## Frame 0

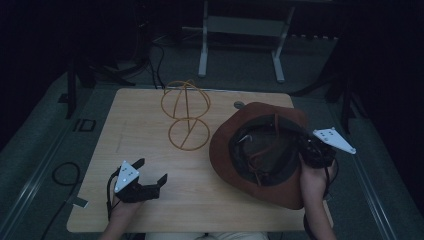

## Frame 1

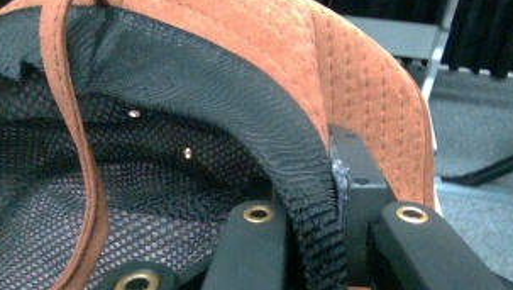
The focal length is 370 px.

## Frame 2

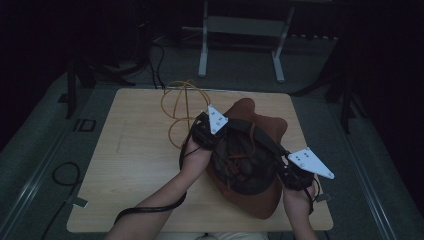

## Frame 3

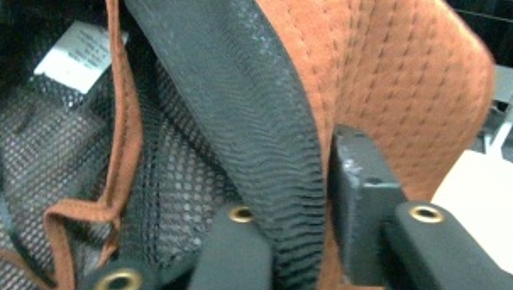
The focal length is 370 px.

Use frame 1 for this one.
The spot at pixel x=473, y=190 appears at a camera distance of 123.5 cm.
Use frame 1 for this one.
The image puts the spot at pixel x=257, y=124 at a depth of 8.6 cm.
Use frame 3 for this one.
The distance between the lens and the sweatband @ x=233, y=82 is 9.1 cm.
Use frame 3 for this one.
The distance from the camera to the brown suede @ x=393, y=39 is 10.7 cm.
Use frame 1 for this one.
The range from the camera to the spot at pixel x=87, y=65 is 10.2 cm.
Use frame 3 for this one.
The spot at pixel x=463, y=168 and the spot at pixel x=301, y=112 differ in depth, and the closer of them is the spot at pixel x=301, y=112.
